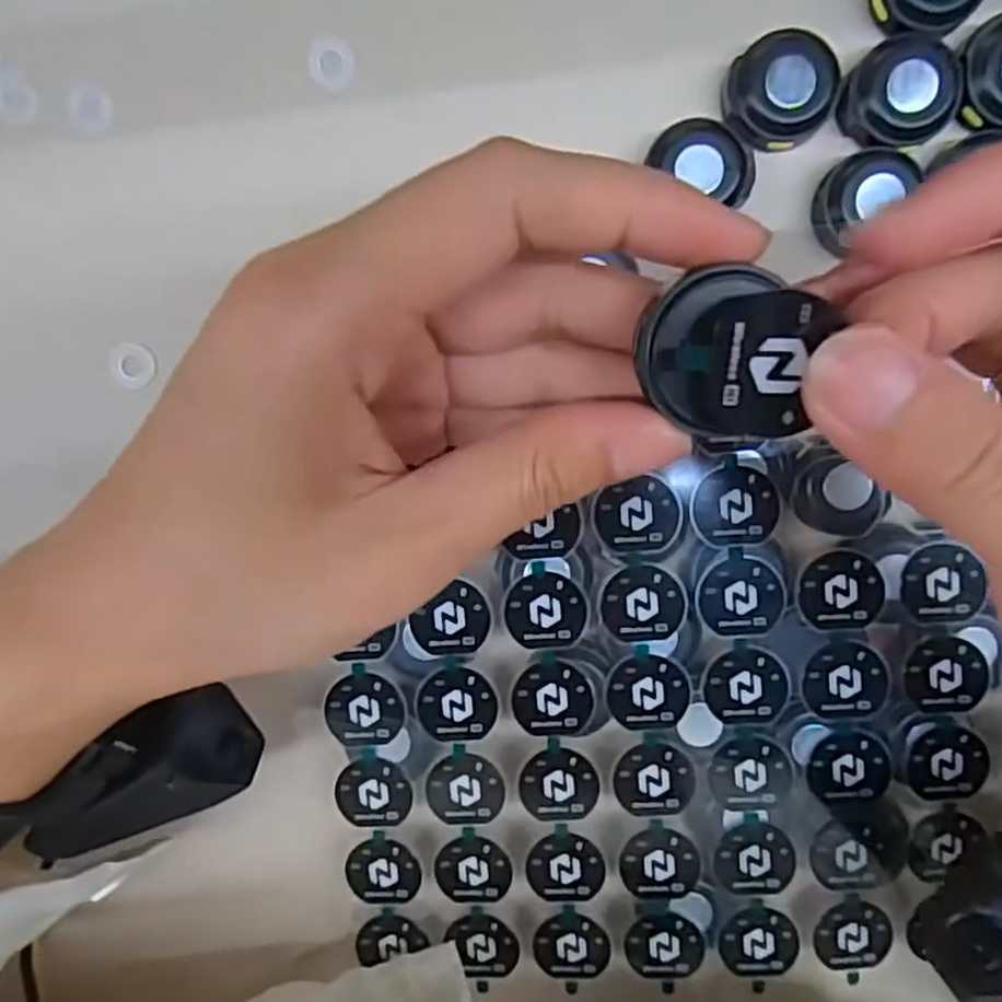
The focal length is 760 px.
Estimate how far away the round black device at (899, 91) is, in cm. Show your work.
Edges: (840, 93), (961, 93)
True size: about 3.4 cm
Apparent size = 961 - 840 = 121 px
Distance = focal length * true size / apparent size = 760 * 3.4 / 121 = 21.4 cm
